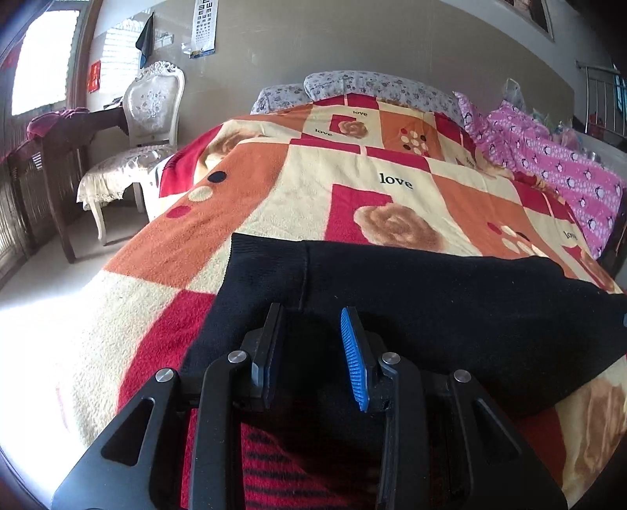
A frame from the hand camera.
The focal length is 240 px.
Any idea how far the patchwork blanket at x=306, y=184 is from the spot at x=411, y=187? 166 mm
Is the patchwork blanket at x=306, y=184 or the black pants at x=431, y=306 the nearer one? the black pants
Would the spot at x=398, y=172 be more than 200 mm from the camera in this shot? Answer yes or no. yes
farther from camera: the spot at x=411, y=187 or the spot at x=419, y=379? the spot at x=411, y=187
